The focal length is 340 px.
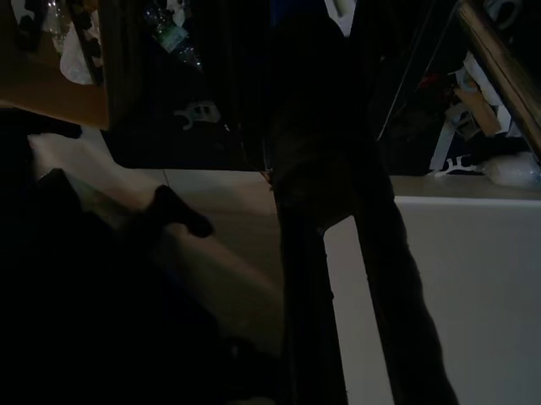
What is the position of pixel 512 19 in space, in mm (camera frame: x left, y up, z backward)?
(-319, 251, -442)

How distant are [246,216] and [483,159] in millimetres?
471

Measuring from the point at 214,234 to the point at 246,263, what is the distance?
115mm

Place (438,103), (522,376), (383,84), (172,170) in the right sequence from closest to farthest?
1. (383,84)
2. (522,376)
3. (438,103)
4. (172,170)

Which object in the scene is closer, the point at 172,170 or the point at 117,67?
the point at 117,67

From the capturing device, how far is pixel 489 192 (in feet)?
1.903

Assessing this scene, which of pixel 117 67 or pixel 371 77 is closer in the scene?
pixel 371 77

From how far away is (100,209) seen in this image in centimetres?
81.8

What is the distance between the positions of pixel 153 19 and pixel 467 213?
0.575 m

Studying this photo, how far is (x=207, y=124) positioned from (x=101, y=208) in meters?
0.408

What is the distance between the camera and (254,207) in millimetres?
737

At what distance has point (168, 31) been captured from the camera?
46.5cm

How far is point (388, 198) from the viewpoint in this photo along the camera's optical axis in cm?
6.0

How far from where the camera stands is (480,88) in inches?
19.29

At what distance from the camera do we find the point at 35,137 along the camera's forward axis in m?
0.697

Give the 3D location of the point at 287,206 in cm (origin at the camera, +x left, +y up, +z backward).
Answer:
(-0.3, 0.0, -6.4)

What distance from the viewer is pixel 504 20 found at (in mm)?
444

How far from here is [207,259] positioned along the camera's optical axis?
2.838 ft

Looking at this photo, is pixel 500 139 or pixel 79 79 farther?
pixel 500 139

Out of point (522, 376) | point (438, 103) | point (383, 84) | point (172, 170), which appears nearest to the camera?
point (383, 84)

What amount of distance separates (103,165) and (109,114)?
0.298 meters

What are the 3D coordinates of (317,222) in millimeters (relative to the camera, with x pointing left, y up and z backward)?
(-8, -3, -62)

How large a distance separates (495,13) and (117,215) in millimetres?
827
